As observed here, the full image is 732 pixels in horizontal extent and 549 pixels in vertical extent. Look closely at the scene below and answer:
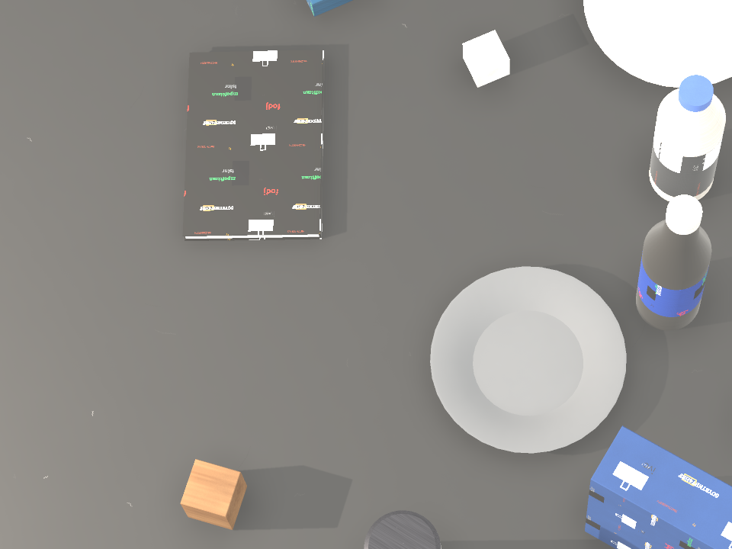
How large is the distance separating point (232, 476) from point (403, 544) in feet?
0.62

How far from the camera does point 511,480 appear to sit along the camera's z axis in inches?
82.51

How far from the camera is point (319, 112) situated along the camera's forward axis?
2.22 m

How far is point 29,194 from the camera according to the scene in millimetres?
2222

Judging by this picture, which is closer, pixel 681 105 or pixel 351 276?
pixel 681 105

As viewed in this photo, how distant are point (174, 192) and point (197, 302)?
11.6 cm

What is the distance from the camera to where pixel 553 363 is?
2127mm

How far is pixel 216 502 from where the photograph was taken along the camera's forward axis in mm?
2052

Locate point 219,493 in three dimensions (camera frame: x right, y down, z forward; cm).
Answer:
(-13.2, 19.7, 205.5)

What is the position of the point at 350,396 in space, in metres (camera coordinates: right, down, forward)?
(-0.015, 0.114, 2.132)

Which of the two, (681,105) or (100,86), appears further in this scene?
(100,86)

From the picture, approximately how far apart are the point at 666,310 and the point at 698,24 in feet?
1.05

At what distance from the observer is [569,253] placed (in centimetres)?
216.7

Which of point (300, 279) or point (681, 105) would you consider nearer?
point (681, 105)

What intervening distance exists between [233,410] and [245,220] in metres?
0.18

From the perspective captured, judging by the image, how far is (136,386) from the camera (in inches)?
84.61

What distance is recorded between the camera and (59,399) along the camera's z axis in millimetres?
2150
